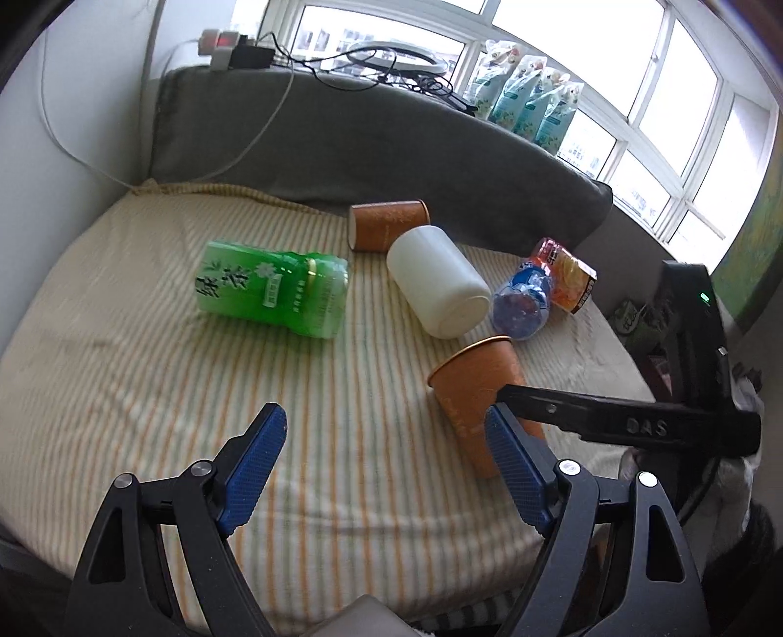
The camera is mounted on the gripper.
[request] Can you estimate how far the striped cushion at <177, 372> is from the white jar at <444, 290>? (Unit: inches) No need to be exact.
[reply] 9 inches.
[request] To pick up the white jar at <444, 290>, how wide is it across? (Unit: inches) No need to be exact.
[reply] 3 inches.
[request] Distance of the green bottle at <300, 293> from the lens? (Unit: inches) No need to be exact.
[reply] 8 inches.
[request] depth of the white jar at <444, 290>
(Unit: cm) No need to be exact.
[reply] 25 centimeters.
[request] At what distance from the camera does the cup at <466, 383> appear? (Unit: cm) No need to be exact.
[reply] 19 centimeters.
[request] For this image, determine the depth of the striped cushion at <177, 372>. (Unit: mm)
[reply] 179 millimeters.
